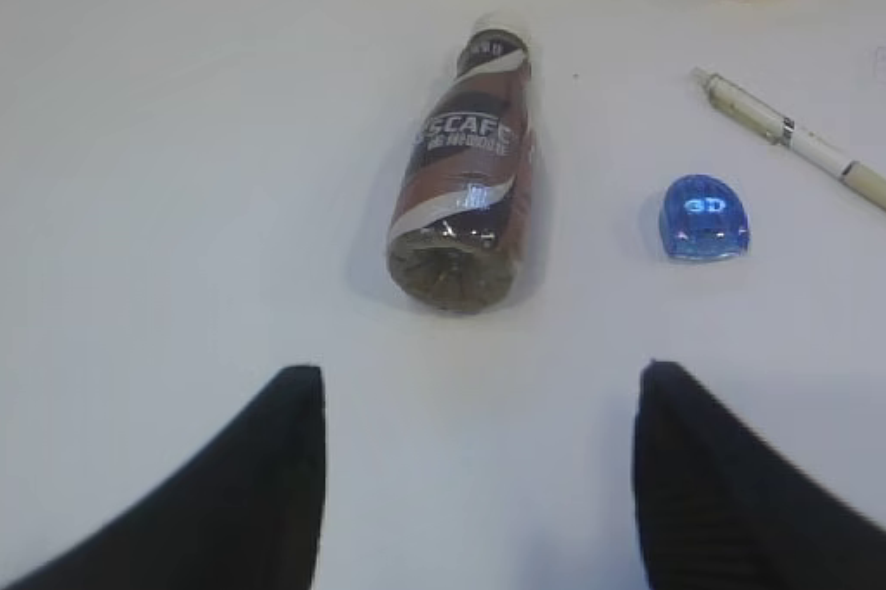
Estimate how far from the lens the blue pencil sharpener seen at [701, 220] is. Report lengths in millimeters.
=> 381 mm.
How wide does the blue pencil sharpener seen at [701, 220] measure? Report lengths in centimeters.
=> 3.7 cm.
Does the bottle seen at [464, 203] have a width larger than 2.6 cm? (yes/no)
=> Yes.
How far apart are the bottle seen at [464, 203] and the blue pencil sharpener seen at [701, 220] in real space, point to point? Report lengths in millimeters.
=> 116 mm.
